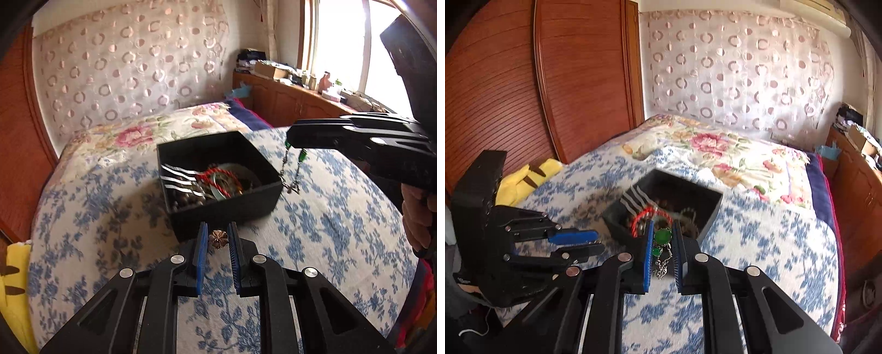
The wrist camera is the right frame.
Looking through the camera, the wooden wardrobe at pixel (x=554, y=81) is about 64.2 cm away.
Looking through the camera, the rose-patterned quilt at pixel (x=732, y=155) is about 97.7 cm away.
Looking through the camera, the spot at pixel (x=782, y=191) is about 69.6 cm away.
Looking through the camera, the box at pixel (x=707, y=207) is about 25.8 cm away.
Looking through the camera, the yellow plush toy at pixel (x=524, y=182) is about 51.3 cm away.
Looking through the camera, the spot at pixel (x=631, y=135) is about 111.6 cm away.
